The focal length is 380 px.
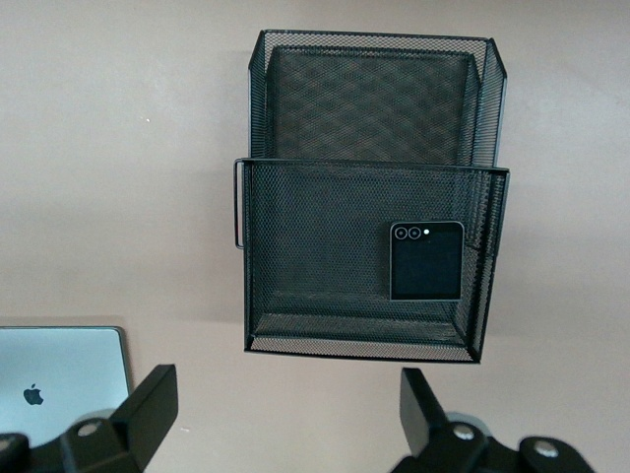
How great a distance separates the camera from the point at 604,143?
48.6 centimetres

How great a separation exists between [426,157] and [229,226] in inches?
11.05

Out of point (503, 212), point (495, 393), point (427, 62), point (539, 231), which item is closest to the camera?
point (503, 212)

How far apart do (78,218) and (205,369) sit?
0.286 metres

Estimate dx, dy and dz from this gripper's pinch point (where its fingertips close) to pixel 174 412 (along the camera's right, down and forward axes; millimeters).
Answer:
(-45, 9, -15)

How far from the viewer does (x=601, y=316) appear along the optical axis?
0.538m

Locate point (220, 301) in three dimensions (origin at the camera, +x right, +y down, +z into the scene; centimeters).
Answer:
(-14.0, 9.2, 55.4)

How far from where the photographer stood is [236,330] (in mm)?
564

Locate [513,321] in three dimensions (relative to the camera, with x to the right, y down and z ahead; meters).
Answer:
(0.283, 0.121, 0.546)

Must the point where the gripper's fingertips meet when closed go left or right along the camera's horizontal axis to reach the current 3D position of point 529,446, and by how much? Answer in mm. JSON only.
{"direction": "right", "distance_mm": 66}

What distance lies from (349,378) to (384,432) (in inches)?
4.29

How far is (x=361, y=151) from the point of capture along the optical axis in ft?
1.636

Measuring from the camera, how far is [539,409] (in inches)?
22.66

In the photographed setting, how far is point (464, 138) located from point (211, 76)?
33.2cm

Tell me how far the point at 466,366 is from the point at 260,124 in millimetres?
450

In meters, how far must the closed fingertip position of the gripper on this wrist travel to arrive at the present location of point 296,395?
0.461

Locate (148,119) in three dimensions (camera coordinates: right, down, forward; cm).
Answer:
(-22.3, -15.6, 49.9)

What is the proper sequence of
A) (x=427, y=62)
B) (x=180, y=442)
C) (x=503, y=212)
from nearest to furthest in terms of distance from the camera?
(x=503, y=212) → (x=427, y=62) → (x=180, y=442)

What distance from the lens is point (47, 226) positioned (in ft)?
1.760

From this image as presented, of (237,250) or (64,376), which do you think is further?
(64,376)

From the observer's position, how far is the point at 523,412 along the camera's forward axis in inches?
22.75

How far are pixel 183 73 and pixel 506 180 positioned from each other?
1.326 ft

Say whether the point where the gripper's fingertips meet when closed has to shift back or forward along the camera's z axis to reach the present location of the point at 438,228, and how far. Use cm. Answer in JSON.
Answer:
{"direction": "forward", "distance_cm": 20.8}

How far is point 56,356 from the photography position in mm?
575

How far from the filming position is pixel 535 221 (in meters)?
0.513

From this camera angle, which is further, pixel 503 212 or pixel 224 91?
pixel 224 91

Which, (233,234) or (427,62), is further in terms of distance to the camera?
(233,234)
